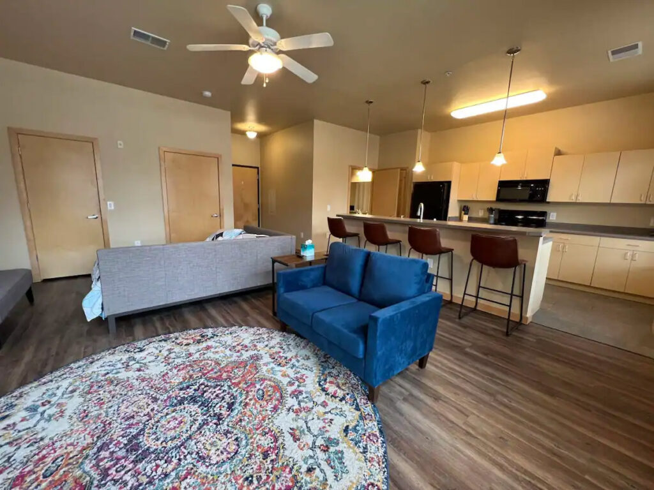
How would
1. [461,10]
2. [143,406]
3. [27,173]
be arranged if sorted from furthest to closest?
[27,173] → [461,10] → [143,406]

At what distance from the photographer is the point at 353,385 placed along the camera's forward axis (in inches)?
73.9

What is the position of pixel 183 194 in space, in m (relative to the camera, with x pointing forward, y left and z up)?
(4.75, 2.59, 0.92)

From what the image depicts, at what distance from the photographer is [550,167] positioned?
4.32 m

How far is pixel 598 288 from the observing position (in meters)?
3.97

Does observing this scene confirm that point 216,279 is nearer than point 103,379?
No

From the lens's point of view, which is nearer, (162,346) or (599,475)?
(599,475)

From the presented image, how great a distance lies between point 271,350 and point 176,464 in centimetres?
102

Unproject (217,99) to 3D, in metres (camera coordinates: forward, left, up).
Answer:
(4.41, 1.84, 2.45)

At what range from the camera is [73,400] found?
166cm

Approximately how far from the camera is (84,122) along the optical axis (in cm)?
383

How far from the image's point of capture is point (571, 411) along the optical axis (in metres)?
1.71

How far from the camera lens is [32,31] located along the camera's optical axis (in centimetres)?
268

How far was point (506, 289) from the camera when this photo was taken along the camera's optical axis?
3.03 metres

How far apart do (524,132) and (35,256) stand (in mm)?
8094

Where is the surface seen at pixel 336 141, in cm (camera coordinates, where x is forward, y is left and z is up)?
(585, -22, 231)

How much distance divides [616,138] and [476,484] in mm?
5257

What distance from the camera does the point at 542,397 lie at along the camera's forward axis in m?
1.83

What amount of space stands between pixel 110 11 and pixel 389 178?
531 cm

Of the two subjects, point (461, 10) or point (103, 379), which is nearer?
point (103, 379)

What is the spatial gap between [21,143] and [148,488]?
186 inches

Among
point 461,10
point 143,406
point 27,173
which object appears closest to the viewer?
point 143,406

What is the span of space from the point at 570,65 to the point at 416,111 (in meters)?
2.12
